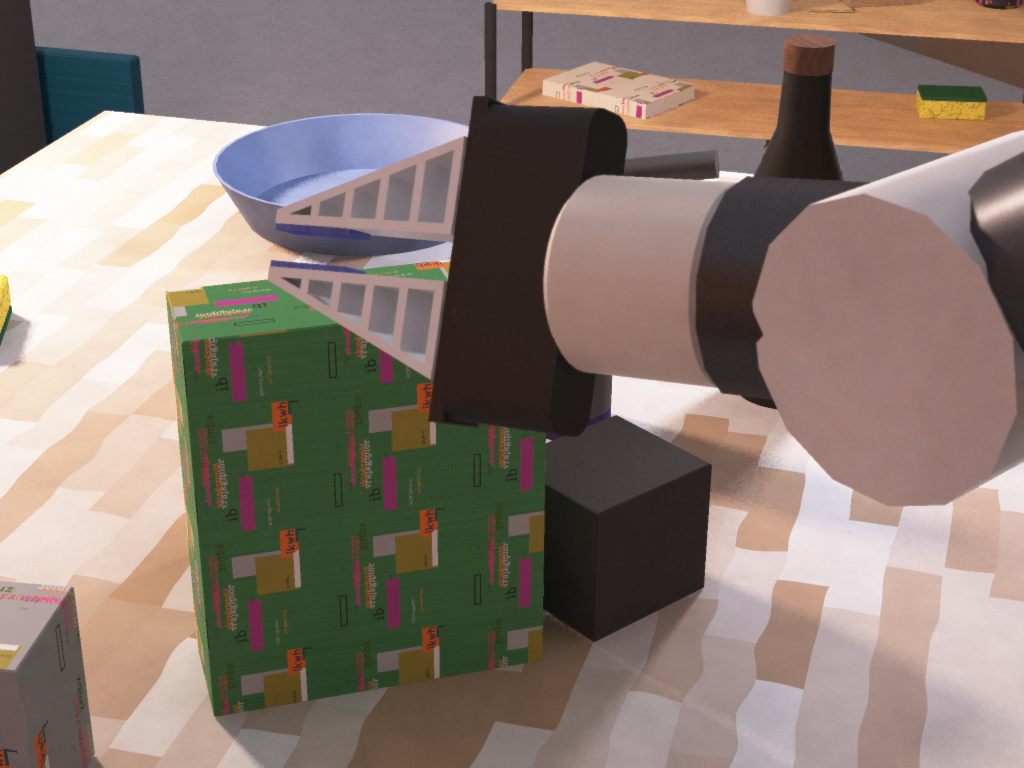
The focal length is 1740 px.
Operator: What's the distance to point (617, 559) from the camera position (inches)? No need to be exact. Reply in plain English.
Robot: Point (617, 559) is at a depth of 34 in.
Operator: whats closer to the camera point (439, 276) or point (910, 138)
Reply in plain English.
Robot: Point (439, 276) and point (910, 138) differ in depth, and the closer of them is point (439, 276).
Operator: How far back from the lens is the box at (621, 526) (inches)? No need to be exact. Reply in plain English.
Robot: The estimated depth of the box at (621, 526) from the camera is 34 in.
Operator: How far off is point (910, 138) from the box at (621, 526) (inches)? No need to be exact. Reply in plain English.
Robot: The Euclidean distance from the box at (621, 526) to point (910, 138) measures 69 in.
Operator: How far back from the lens is point (182, 65) (inches)? No need to be exact. Reply in plain English.
Robot: Seen from the camera, point (182, 65) lies at a depth of 179 in.
Operator: Where along the depth axis is point (841, 258), counting from the camera (inches)? No need to be exact. Reply in plain English.
Robot: The depth of point (841, 258) is 17 in.
Operator: Looking at this photo, what's the depth of point (439, 674) (inches)? No need to be exact. Reply in plain English.
Robot: The distance from the camera to point (439, 674) is 33 in.
Operator: What's the 3D distance point (841, 258) to point (439, 276) (inches)? No need to be exact. Reply in plain English.
Robot: A straight line from point (841, 258) to point (439, 276) would be 15 in long.
